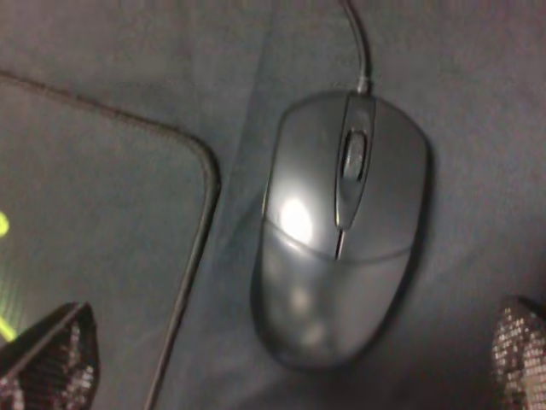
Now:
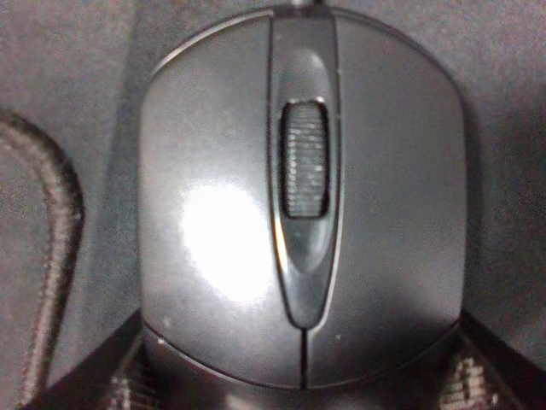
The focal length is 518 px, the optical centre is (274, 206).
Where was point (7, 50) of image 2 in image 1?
[192, 104]
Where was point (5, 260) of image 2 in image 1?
[180, 210]
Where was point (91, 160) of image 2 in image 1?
[226, 156]
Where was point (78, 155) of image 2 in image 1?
[220, 154]
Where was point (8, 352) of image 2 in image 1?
[175, 265]
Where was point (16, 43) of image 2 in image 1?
[196, 100]
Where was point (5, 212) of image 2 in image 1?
[182, 184]
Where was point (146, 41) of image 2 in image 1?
[256, 98]
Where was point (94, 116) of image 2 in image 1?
[229, 134]
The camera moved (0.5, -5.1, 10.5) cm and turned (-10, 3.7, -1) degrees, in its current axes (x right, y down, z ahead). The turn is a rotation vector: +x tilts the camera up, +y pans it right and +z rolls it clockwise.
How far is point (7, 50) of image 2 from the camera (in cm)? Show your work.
Same point in image 1: (192, 104)
Lens distortion: small
Without the rotation = (192, 104) rotated by (10, -3.7, 1) degrees = (155, 2)
Disparity in x = 155 - 7 = 148 px
Pixels from centre = 155 - 274 = -119 px
Depth = (focal length · move right - pixels from centre · move ahead) / disparity = (518 · 0.5 - (-119) · 10.5) / 148 = (259 - (-1249.5)) / 148 = 1508.5 / 148 = 10.2 cm
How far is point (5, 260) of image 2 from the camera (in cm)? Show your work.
Same point in image 1: (180, 210)
Lens distortion: small
Without the rotation = (180, 210) rotated by (10, -3.7, 1) degrees = (144, 116)
Disparity in y = 116 - 260 = -144 px
Pixels from centre = 116 - 206 = -90 px
Depth = (focal length · move down - pixels from centre · move ahead) / disparity = (518 · (-5.1) - (-90) · 10.5) / (-144) = (-2641.8 - (-945)) / (-144) = -1696.8 / (-144) = 11.8 cm
